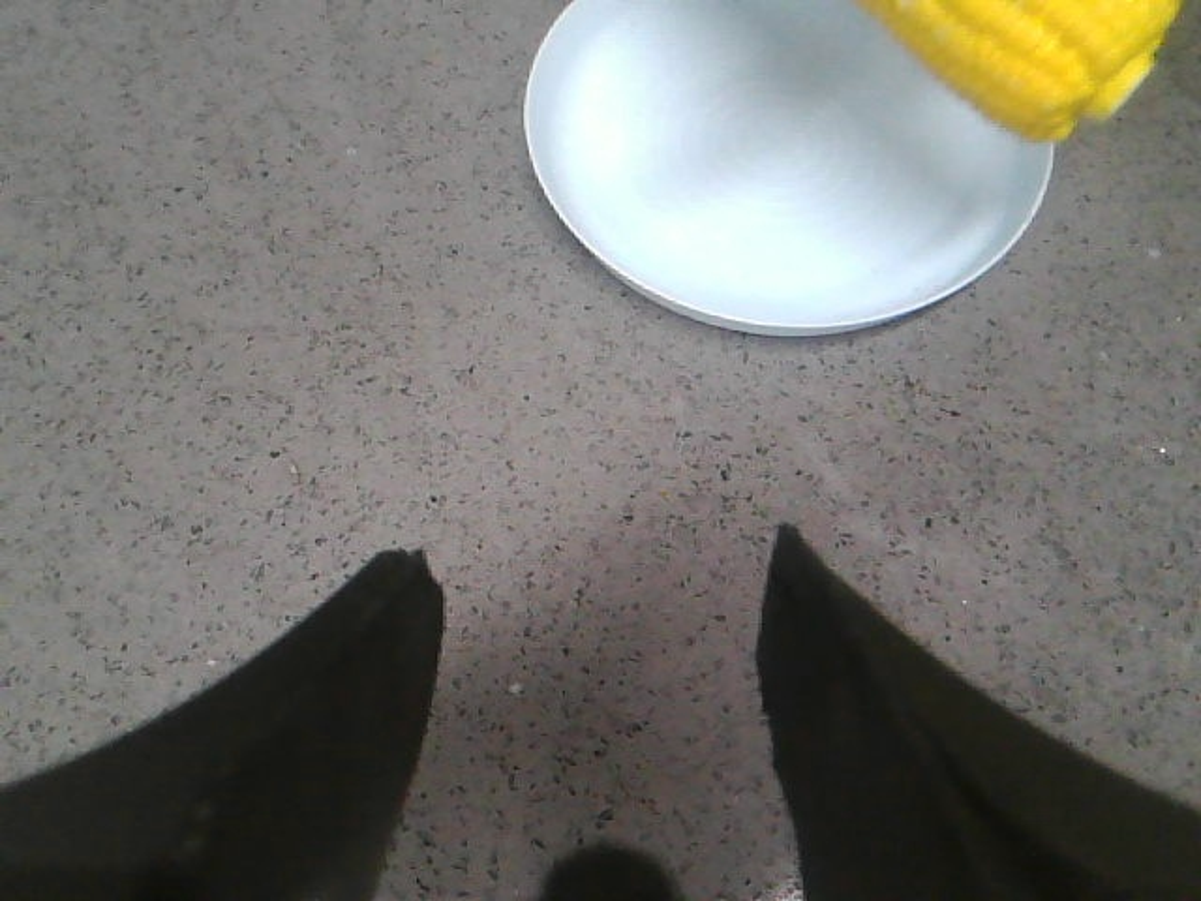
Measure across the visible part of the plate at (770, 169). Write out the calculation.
Actual size ≈ 17.6 cm
Opposite edges: (533, 167), (1049, 167)
Size in the image = 1049 - 533 = 516 px
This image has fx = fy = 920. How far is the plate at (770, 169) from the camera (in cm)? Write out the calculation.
Depth = focal length × actual size / size in the image = 920 × 17.6 / 516 = 31.4 cm
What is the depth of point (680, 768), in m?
0.247
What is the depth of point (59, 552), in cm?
27.9
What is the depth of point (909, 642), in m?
0.095
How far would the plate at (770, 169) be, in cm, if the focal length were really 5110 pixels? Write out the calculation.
Depth = focal length × actual size / size in the image = 5110 × 17.6 / 516 = 174.3 cm
